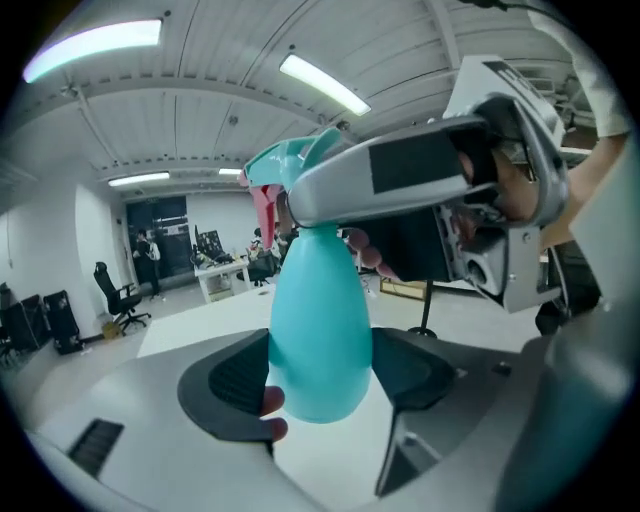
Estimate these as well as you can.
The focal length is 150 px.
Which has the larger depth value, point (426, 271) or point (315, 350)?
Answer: point (426, 271)
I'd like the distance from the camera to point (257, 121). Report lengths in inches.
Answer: 76.8 inches
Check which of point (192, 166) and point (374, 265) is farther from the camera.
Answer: point (192, 166)
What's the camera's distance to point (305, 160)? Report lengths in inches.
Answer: 3.4 inches
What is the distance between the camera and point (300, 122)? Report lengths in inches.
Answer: 85.6 inches
